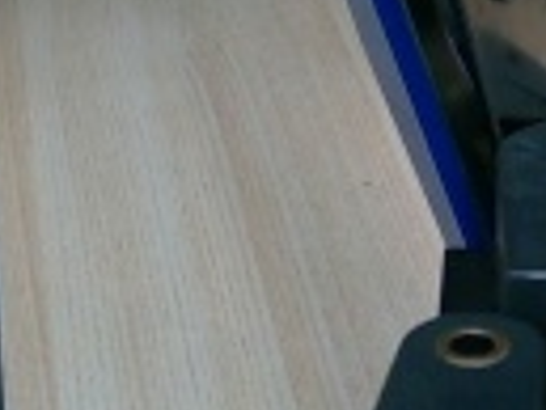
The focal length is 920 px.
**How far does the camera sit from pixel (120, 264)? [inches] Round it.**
Around 8 inches

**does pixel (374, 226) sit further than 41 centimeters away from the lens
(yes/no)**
No

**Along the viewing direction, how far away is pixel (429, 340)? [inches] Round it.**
Around 3 inches

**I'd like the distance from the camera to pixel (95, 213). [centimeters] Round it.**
Around 22 centimeters

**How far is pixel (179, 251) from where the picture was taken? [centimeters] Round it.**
Around 21 centimeters

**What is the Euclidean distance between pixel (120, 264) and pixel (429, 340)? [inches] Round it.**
Around 6 inches

